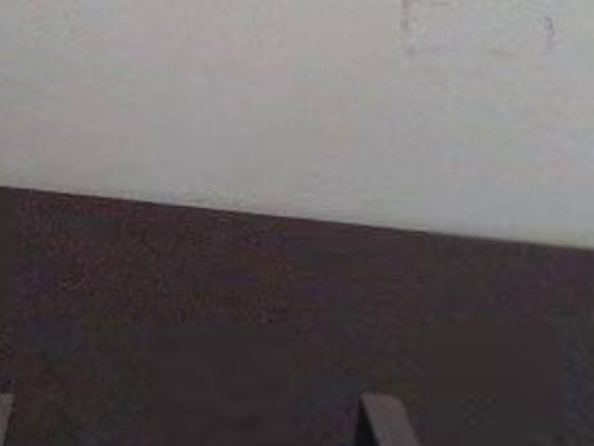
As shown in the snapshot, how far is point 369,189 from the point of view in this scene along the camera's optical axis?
0.429m

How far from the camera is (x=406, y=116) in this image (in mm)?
408

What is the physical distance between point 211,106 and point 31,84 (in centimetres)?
8.8

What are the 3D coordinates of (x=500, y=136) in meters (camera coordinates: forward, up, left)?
(0.415, 0.042, -0.094)

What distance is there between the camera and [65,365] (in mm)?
321

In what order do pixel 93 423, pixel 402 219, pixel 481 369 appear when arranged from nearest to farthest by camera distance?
pixel 93 423, pixel 481 369, pixel 402 219

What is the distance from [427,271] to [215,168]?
0.364ft

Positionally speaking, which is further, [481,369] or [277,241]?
[277,241]

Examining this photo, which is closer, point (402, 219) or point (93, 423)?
point (93, 423)

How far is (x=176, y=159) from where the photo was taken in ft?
1.366

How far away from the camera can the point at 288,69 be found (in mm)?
393

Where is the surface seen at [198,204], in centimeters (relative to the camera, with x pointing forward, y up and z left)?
(43.1, 0.9, 5.0)

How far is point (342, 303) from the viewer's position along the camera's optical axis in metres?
0.377

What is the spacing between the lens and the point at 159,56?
38.7cm

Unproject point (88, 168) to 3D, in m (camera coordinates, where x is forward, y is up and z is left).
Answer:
(0.418, 0.028, 0.105)

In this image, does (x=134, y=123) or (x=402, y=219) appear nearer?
(x=134, y=123)

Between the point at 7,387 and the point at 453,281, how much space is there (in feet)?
0.662

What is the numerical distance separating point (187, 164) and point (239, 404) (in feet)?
0.463

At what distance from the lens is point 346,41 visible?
386 millimetres

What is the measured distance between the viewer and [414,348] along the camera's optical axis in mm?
361

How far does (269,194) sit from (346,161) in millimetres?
41

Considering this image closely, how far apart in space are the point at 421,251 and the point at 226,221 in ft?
0.304

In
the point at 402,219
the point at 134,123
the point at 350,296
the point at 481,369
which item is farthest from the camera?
the point at 402,219
